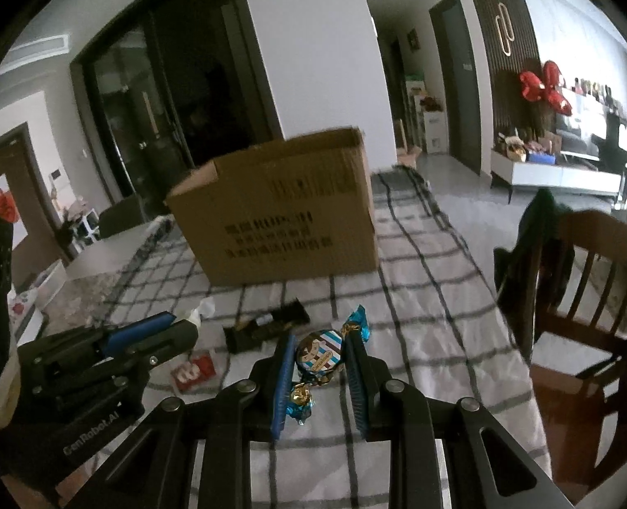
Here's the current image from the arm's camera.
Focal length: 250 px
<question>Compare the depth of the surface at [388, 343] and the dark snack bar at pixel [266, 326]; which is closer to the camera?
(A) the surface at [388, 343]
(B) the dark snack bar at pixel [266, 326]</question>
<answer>(A) the surface at [388, 343]</answer>
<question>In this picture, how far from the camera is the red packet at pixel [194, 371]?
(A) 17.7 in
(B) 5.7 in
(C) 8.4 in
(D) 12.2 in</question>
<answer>(C) 8.4 in</answer>
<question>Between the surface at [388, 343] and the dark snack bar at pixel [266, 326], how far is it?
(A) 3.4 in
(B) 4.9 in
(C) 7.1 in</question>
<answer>(B) 4.9 in</answer>
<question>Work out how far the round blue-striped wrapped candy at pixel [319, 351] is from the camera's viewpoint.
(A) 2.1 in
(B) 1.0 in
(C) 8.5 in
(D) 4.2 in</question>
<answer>(D) 4.2 in</answer>
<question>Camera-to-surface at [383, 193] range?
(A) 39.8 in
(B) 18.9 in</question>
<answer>(B) 18.9 in</answer>
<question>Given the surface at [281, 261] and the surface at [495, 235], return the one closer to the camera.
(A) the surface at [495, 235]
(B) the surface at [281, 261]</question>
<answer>(B) the surface at [281, 261]</answer>
